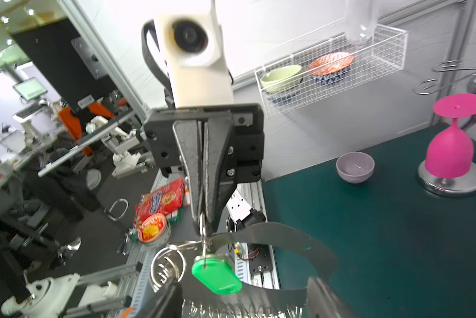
Query: find the forward offset of the green key at 229,286 from the fingertips along the gripper's pointing direction
Result: 23 millimetres
Query: What left-right shift would put the TCP in line with the green key at 229,286?
Result: 9 millimetres left
